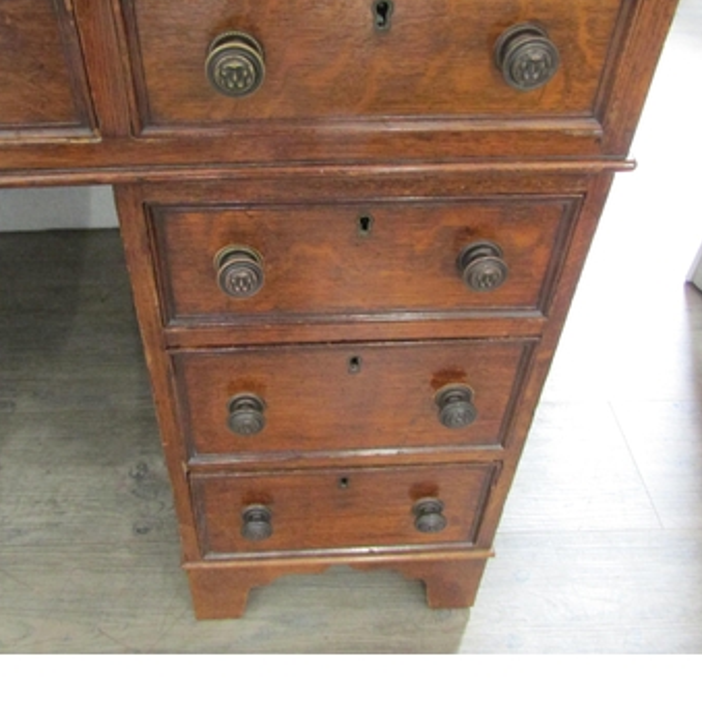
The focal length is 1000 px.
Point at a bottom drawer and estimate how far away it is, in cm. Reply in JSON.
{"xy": [340, 508], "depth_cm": 101.6}
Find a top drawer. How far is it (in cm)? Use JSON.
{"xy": [377, 46], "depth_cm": 66.5}
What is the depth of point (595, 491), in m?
1.323
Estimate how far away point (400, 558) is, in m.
1.078
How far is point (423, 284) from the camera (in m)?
0.807
